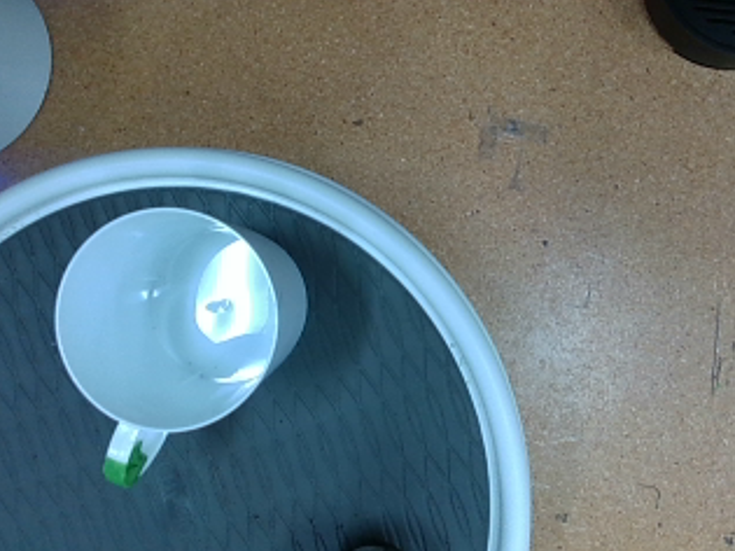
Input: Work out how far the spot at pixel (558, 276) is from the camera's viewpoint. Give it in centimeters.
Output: 47.6 cm.
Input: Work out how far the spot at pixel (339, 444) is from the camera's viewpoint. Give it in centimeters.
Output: 30.9 cm.
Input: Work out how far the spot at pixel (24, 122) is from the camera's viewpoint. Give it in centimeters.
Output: 49.3 cm.
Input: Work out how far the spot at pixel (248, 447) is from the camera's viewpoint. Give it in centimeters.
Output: 31.2 cm.
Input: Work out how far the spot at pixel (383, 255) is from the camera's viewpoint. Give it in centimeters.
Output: 30.1 cm.
